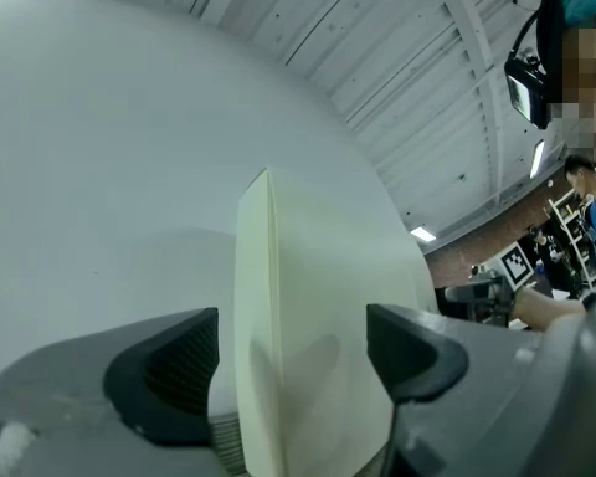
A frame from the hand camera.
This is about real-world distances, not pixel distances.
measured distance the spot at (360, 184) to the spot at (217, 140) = 47.7 cm
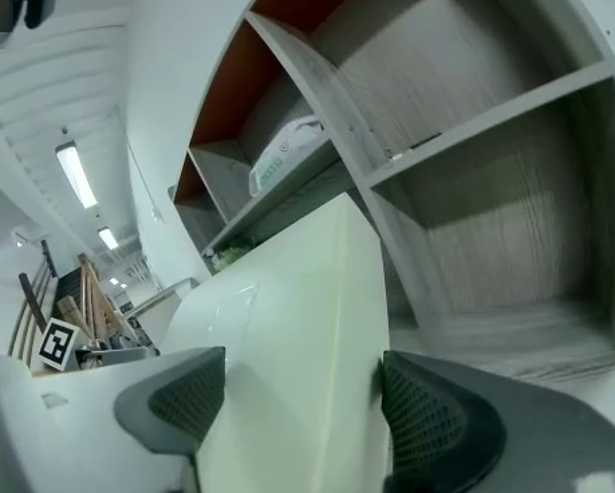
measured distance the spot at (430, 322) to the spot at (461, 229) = 14.5 cm
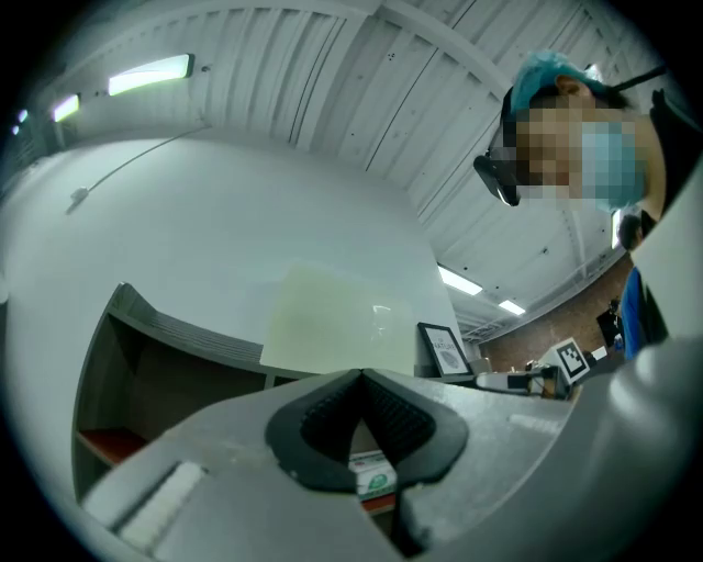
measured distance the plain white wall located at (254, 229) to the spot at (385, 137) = 135.6 cm
